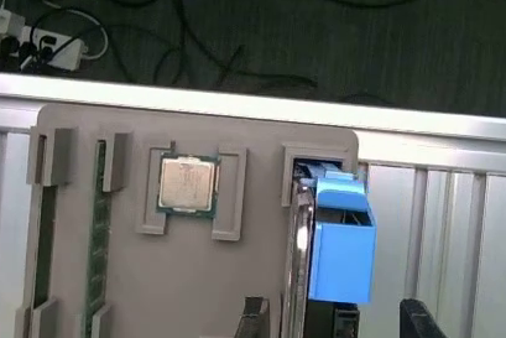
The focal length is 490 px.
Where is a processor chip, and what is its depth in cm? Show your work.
Position in the image: (189, 178)
Edges: (185, 212), (191, 156)
Span in the image = sqrt((191 - 185)^2 + (212 - 156)^2) = 56 px
Physical span: about 3.5 cm
Distance from the camera = focal length * physical span / span in the image = 490 * 3.5 / 56 = 30.6 cm
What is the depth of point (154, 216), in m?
0.30
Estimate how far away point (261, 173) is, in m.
0.31
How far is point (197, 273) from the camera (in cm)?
31.2
